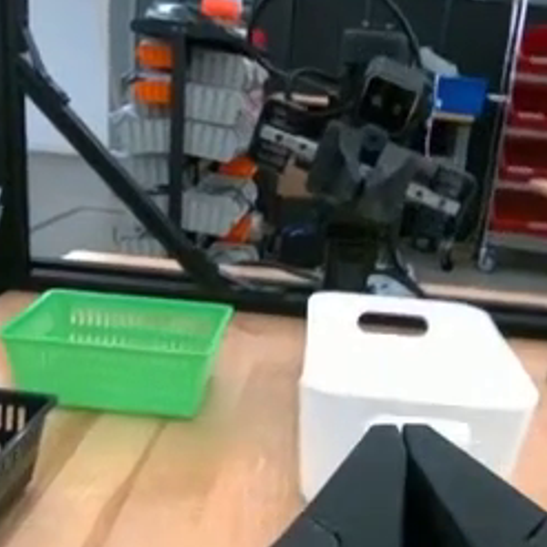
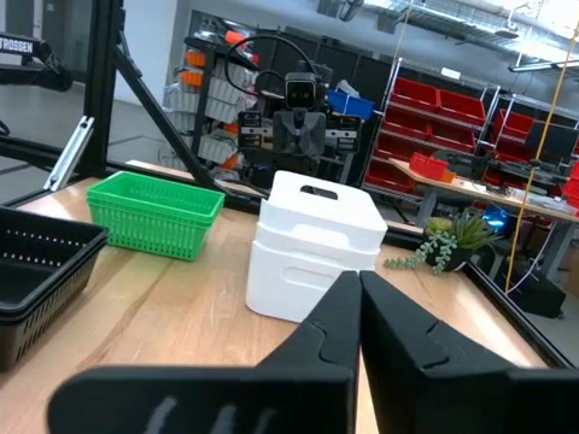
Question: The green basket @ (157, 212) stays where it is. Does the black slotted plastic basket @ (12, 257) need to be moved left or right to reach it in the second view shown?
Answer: Right.

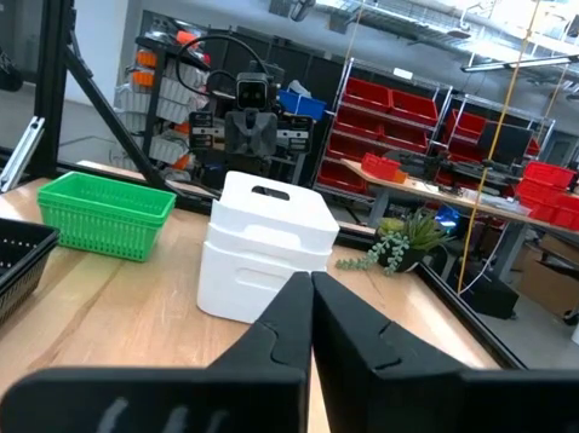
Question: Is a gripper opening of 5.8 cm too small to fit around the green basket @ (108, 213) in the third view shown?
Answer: Yes.

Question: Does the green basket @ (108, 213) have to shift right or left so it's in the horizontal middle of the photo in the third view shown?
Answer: Right.

